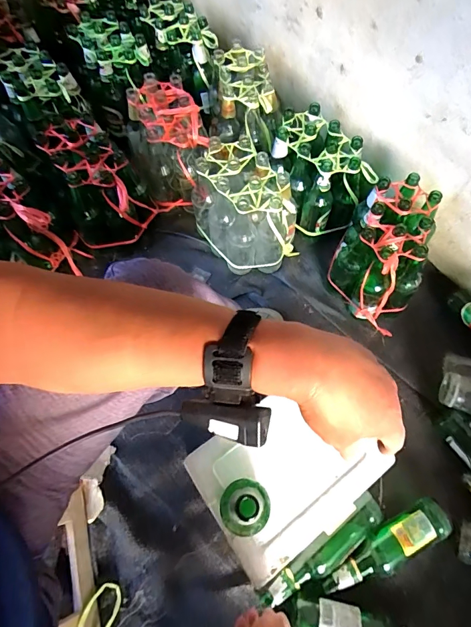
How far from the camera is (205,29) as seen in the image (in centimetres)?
95.6

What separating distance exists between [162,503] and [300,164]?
78.8 centimetres

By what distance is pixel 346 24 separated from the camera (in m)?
0.758

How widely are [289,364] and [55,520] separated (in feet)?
1.118

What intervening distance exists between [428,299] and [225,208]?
0.562 meters

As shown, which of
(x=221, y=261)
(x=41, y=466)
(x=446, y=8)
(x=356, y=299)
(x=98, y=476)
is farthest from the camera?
(x=221, y=261)

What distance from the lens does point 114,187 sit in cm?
79.9

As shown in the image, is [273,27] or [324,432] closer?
[324,432]

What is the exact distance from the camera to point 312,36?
834mm

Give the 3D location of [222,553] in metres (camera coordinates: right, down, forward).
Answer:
(-0.020, 0.437, 0.742)

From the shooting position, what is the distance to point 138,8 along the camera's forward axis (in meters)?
1.001

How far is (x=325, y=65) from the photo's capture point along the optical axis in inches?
34.61

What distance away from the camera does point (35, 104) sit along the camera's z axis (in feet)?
2.918

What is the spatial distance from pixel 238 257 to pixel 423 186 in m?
0.468

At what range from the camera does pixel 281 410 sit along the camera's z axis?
28.20 inches

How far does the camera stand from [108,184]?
2.611 ft

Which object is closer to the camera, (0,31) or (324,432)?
(324,432)

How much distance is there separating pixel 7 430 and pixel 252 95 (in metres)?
0.860

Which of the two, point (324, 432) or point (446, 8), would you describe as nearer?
point (324, 432)

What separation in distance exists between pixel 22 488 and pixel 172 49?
1.069 meters

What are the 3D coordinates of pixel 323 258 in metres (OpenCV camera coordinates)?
(0.238, -0.152, 0.986)

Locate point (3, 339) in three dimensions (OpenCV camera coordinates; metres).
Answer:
(-0.175, 0.018, 0.304)

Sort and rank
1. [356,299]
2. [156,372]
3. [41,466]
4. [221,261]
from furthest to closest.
1. [221,261]
2. [356,299]
3. [41,466]
4. [156,372]
